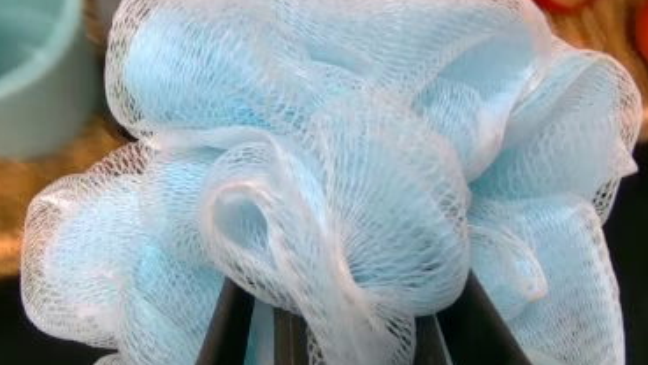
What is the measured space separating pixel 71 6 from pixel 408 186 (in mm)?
163

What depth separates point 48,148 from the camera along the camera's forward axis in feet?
0.814

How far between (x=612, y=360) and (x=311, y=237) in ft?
0.233

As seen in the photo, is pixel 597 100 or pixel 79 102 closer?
pixel 597 100

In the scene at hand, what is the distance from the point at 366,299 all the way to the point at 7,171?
24.8cm

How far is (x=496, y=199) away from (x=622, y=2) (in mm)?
359

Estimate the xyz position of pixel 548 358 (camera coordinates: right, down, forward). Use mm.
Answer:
(45, 35, 113)

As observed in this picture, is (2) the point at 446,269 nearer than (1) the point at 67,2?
Yes

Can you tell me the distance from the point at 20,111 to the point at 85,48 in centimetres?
3.6

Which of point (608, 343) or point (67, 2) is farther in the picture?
point (67, 2)

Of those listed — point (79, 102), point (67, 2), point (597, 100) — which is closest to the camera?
point (597, 100)

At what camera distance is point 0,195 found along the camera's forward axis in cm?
26.6

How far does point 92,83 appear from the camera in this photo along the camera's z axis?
24.2 centimetres

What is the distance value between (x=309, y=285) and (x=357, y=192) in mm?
15

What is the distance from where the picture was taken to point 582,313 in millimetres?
114

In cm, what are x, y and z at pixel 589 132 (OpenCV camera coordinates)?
(5.0, -0.9, 11.0)

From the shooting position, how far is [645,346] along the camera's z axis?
0.344m

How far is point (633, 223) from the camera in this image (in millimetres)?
365

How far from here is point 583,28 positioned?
394 millimetres

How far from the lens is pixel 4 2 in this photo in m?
0.242

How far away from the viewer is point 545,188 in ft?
0.373

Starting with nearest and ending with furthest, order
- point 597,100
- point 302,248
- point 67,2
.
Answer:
1. point 302,248
2. point 597,100
3. point 67,2

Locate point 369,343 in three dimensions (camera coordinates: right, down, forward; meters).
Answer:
(0.007, 0.024, 0.083)
